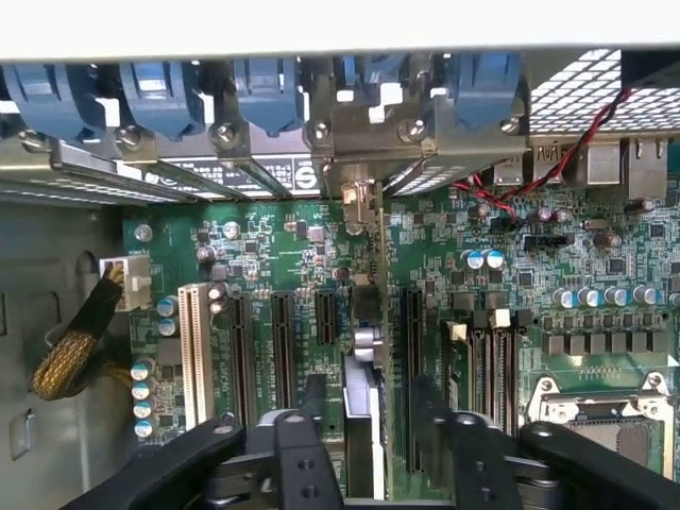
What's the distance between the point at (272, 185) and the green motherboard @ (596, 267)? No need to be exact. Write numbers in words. One hundred sixty-two millimetres.
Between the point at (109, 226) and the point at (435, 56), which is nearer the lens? The point at (435, 56).
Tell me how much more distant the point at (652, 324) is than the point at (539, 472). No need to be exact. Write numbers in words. One hundred sixteen millimetres.
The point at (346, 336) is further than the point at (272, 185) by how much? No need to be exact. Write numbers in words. Fifty-one millimetres.
